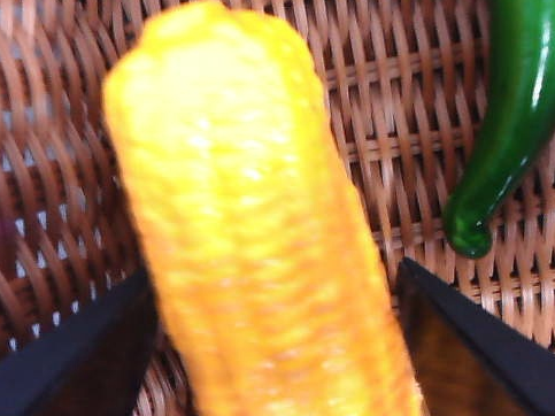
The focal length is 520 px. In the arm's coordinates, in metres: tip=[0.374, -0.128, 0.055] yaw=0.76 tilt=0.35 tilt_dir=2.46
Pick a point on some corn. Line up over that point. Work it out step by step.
Corn: at (249, 253)
Where the gripper would land: (285, 275)
Gap right in the picture ≈ -0.005 m
Gap up in the picture ≈ 0.011 m
Picture right, in the arm's axes = (cos(yaw), sin(yaw)) = (cos(0.76), sin(0.76)) = (0.725, 0.689)
Picture up, in the arm's axes = (-sin(yaw), cos(yaw)) = (-0.689, 0.725)
Move = gap right × picture right + gap up × picture up = -0.005 × (0.725, 0.689) + 0.011 × (-0.689, 0.725) = (-0.011, 0.005) m
New position = tip + move = (0.374, -0.128) + (-0.011, 0.005) = (0.363, -0.123) m
Distance to move = √((-0.011)² + 0.005²) = 0.012 m
Already lined up (within 0.02 m)? 0.012 < 0.02, so yes
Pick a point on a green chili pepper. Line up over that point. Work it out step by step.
Green chili pepper: at (521, 58)
Where the gripper would land: (285, 275)
Gap right in the picture ≈ 0.055 m
Gap up in the picture ≈ 0.050 m
Picture right, in the arm's axes = (cos(yaw), sin(yaw)) = (cos(0.76), sin(0.76)) = (0.725, 0.689)
Picture up, in the arm's axes = (-sin(yaw), cos(yaw)) = (-0.689, 0.725)
Move = gap right × picture right + gap up × picture up = 0.055 × (0.725, 0.689) + 0.050 × (-0.689, 0.725) = (0.005, 0.074) m
New position = tip + move = (0.374, -0.128) + (0.005, 0.074) = (0.379, -0.054) m
Distance to move = √(0.005² + 0.074²) = 0.074 m
Already lined up (within 0.02 m)? 0.074 ≥ 0.02, so no
